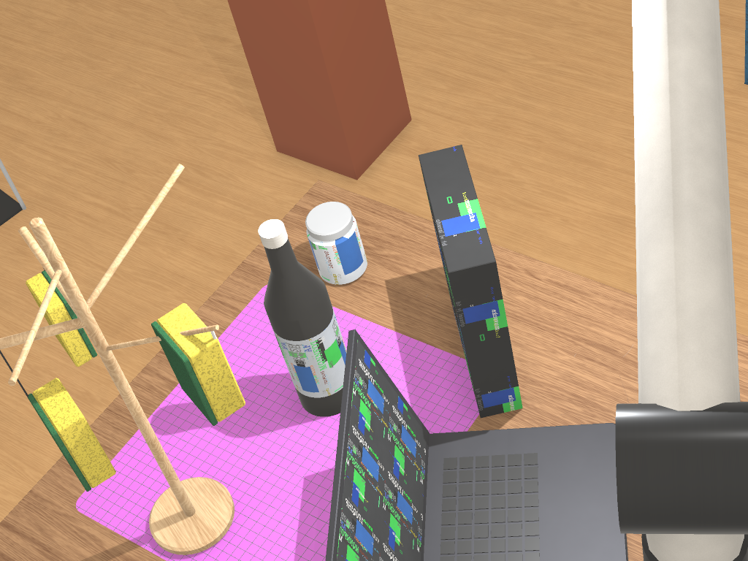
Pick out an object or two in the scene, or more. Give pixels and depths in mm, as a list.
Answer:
- sponge [61, 313]: 1412 mm

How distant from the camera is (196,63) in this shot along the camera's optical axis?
3.675 meters

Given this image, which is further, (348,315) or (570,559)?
(348,315)

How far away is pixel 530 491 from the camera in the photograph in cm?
153.1

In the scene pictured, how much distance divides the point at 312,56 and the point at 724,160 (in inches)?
84.28

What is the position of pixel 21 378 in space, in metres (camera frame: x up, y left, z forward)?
(-0.221, 0.792, 2.998)

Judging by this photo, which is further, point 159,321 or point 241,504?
point 241,504

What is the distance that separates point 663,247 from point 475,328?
0.649 m

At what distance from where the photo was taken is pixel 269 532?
1.577 meters

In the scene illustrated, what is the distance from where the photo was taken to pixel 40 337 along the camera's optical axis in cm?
133.5

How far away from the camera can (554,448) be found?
1.566 metres

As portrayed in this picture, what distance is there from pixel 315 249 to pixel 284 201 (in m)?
1.460

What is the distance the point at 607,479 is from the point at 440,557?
21.1 cm

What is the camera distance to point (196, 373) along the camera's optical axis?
4.261 feet

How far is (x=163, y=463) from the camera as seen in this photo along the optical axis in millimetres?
1517

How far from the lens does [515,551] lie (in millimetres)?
1483

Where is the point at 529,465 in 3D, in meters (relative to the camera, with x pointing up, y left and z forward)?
(-0.216, -0.181, 1.556)
